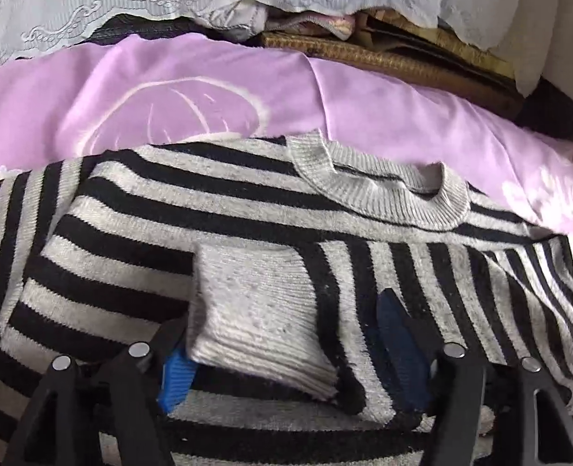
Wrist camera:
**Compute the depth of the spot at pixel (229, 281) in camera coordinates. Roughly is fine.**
~11 centimeters

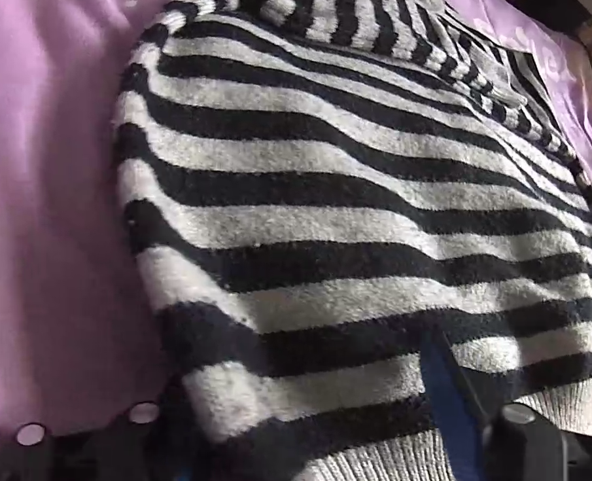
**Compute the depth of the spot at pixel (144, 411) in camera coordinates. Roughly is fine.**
~8 centimeters

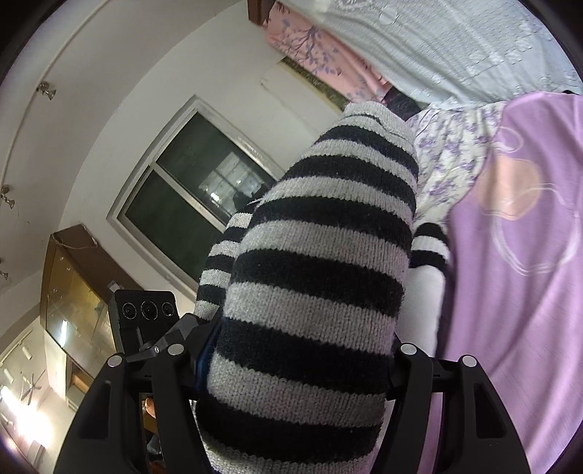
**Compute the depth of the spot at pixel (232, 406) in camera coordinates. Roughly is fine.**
~7 centimeters

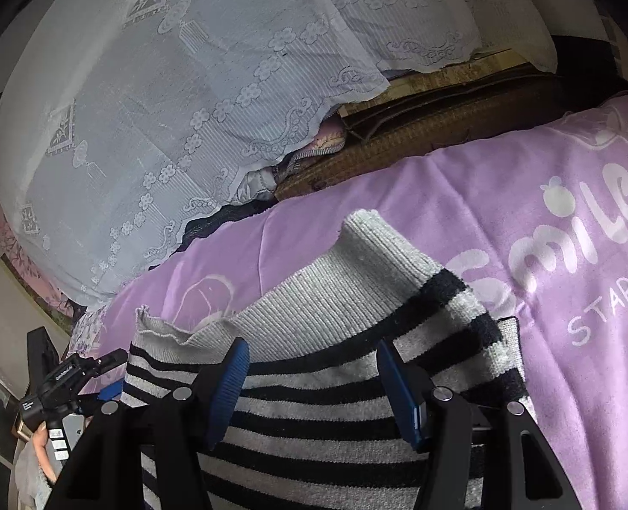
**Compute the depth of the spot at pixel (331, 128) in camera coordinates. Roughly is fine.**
~47 centimeters

